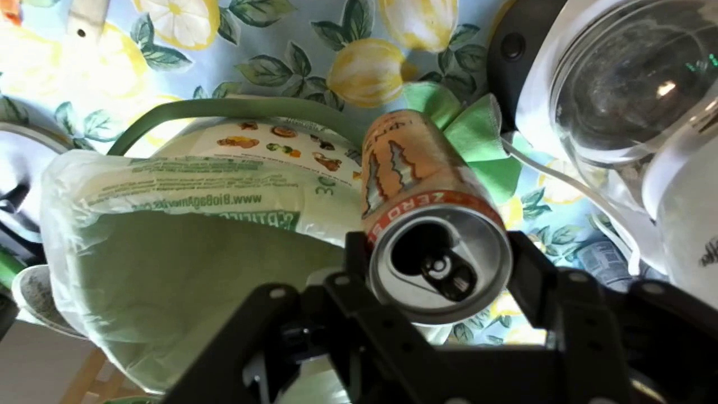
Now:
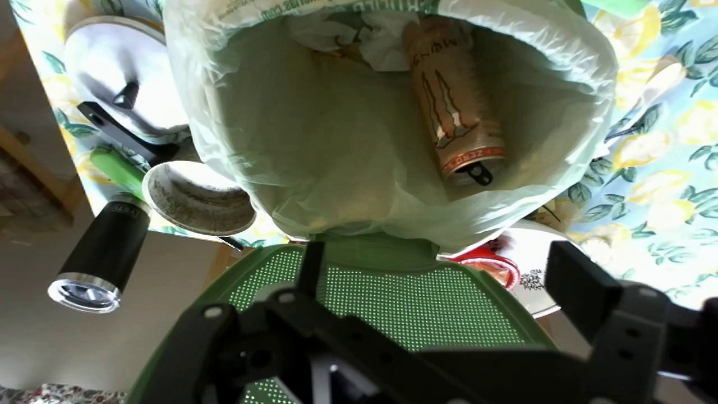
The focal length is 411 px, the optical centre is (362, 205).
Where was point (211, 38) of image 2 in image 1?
[78, 218]
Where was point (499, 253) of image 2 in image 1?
hidden
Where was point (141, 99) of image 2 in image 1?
[29, 200]
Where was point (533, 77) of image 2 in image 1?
hidden
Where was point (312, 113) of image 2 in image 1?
[197, 255]
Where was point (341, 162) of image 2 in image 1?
[212, 316]
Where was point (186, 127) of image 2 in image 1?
hidden
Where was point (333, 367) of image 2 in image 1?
on the gripper
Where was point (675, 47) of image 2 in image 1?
[533, 229]
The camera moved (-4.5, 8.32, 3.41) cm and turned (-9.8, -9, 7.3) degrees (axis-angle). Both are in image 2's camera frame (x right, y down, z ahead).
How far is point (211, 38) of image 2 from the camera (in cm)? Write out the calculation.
Same point in image 1: (78, 218)
Lens distortion: small
Corrected for the turn = (78, 218) rotated by (9.8, 9, -7.3) degrees = (163, 179)
Disparity in y = 179 - 38 = 141 px
Pixels from centre = 179 - 205 = -26 px
Depth = (focal length × move down - pixels from centre × move ahead) / disparity = (411 × 8.32 - (-26) × 3.41) / 141 = (3419.52 - (-88.66)) / 141 = 3508.18 / 141 = 24.9 cm
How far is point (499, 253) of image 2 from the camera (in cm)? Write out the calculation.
Same point in image 1: hidden, so can't triangulate
Depth by eye ≈ 73.2 cm
